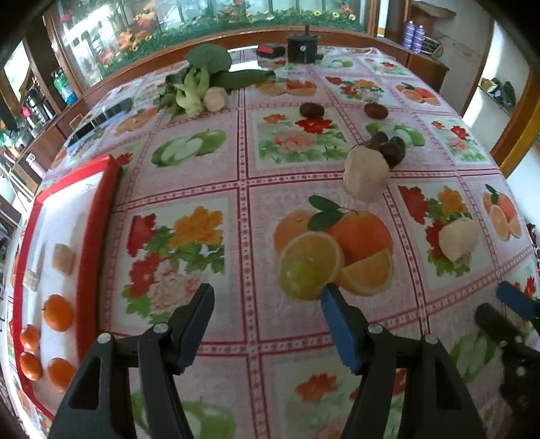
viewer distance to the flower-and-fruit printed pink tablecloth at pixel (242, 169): 17.4 centimetres
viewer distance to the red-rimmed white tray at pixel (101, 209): 14.5 centimetres
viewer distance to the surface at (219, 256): 14.1 centimetres
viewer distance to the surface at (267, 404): 9.5 centimetres
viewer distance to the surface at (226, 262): 13.9 centimetres
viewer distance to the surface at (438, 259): 12.5 centimetres
